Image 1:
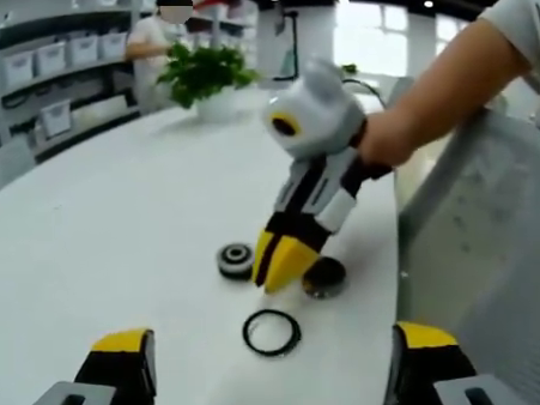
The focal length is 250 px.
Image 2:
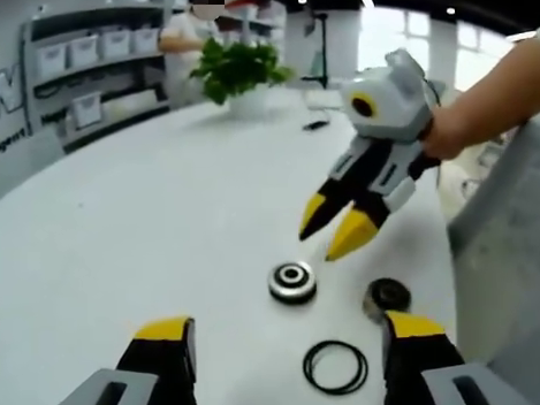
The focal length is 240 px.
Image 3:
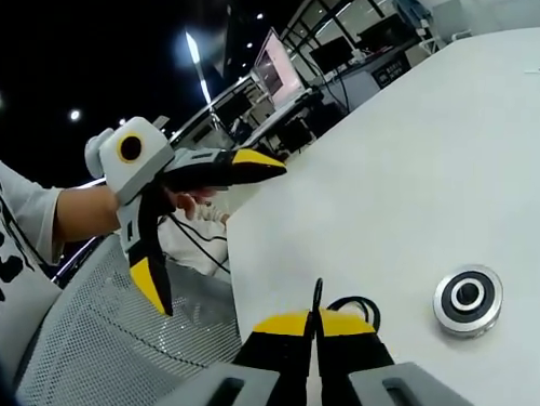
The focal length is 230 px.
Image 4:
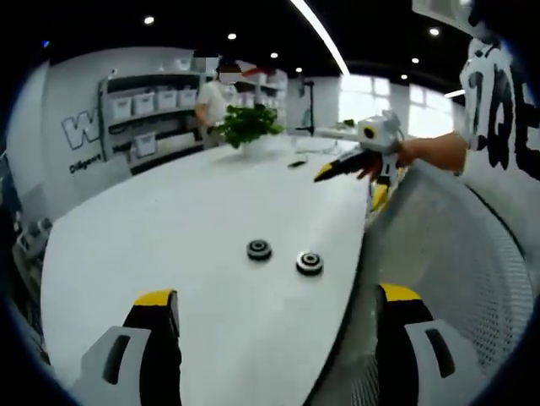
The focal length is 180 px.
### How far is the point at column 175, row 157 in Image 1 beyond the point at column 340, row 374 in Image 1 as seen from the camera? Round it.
42 centimetres.

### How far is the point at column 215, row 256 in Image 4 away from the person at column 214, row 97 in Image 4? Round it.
176 centimetres.

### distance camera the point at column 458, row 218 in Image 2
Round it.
27 centimetres.

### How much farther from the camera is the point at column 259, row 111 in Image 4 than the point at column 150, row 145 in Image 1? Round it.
17 centimetres.

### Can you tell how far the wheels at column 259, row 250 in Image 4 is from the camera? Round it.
30 centimetres.

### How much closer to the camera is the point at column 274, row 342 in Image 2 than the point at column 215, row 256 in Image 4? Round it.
14 centimetres.

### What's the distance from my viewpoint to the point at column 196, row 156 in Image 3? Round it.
22 centimetres.

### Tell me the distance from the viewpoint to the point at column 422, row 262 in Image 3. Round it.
13 centimetres.

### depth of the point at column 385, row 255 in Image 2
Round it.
24 centimetres.

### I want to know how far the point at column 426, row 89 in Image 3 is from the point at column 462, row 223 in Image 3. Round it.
40 centimetres.

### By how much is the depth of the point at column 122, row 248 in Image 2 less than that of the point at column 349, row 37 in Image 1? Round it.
349 centimetres.

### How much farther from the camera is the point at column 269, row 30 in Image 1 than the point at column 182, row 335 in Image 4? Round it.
389 centimetres.

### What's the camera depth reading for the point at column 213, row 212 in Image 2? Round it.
33 centimetres.

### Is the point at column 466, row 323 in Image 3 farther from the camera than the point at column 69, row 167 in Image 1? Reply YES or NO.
NO.

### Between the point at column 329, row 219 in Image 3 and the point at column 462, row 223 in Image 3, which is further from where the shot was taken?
The point at column 329, row 219 in Image 3.

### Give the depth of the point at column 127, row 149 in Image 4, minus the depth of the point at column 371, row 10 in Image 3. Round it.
-47 centimetres.

